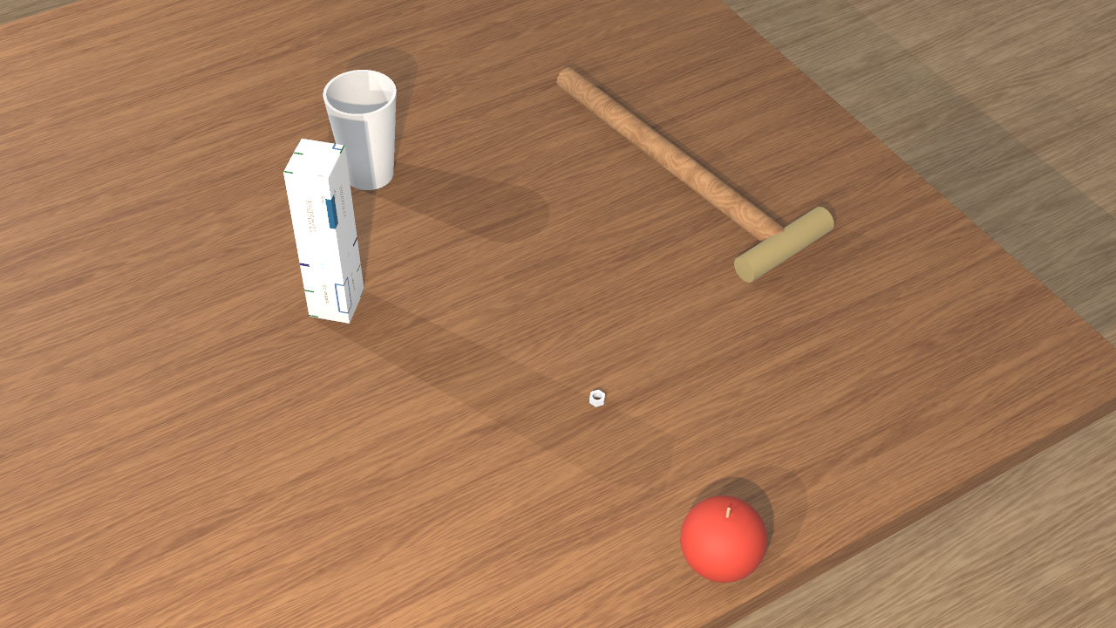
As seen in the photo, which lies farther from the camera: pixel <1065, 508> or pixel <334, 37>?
Pixel <1065, 508>
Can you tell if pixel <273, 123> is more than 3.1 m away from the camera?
No
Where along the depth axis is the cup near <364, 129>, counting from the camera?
1.37 m
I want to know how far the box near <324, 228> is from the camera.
1.23 m
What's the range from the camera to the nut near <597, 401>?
1.25 m
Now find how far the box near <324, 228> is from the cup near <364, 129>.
0.17 m
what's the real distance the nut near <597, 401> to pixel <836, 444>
0.21 m
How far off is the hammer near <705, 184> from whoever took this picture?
1.41 m
